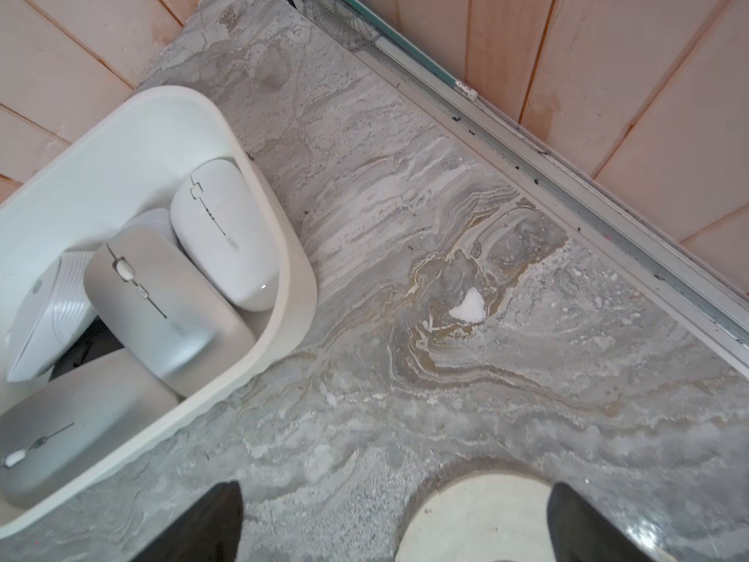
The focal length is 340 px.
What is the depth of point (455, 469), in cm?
20.4
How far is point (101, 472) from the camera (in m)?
0.175
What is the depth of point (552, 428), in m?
0.196
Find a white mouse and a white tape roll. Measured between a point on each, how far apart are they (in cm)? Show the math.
White mouse: pixel (225, 235), depth ≈ 21.3 cm
White tape roll: pixel (475, 534), depth ≈ 18.9 cm
Offset across the image ≈ 21.6 cm
Depth offset = 21.3 - 18.9 = 2.4 cm
Straight-line distance = √(offset across the image² + depth offset²) = √(21.6² + 2.4²) = 21.7 cm
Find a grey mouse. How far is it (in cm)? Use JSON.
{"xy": [155, 298], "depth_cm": 20.2}
